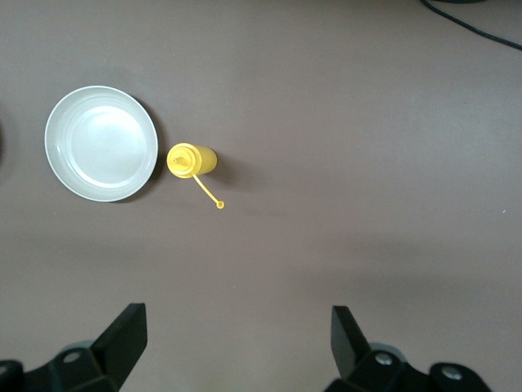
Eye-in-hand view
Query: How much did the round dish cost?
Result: Can't tell from the photo.
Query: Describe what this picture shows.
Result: A pale round plate and a small yellow bottle with a strap-like piece sit on a plain grey surface, with two black gripper parts at the bottom edge and a dark cable in the top right corner.
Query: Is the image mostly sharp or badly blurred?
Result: The image is mostly sharp, with the objects' outlines clearly visible.
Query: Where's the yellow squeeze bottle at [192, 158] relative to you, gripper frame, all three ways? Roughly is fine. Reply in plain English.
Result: Relative to the gripper's fingertips, the yellow squeeze bottle at [192, 158] is positioned 3 inches left, 3 inches up and 10 inches forward.
